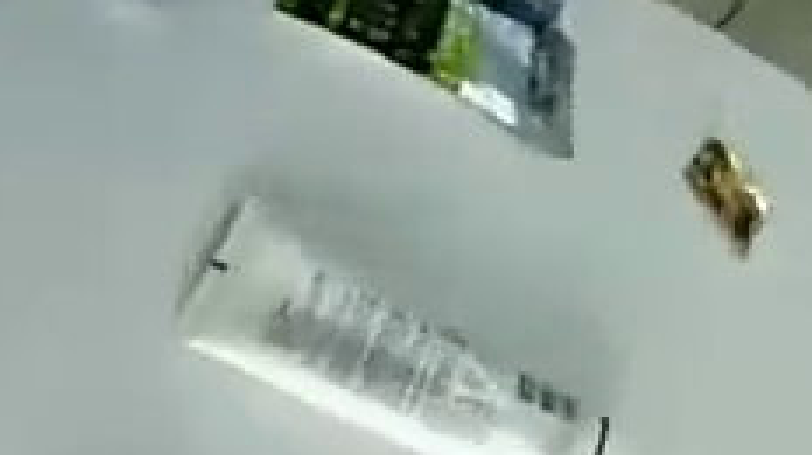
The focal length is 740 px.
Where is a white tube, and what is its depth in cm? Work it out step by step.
Position in the image: (274, 313)
Edge pixels: (398, 442), (459, 336)
Size in pixels = √((459 - 398)² + (442 - 336)²) = 122 px
True size ≈ 4.2 cm
Distance = focal length · true size / size in pixels = 740 · 4.2 / 122 = 25.5 cm
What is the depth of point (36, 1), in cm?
26.0
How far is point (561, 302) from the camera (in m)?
0.32
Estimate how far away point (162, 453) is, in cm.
21.2
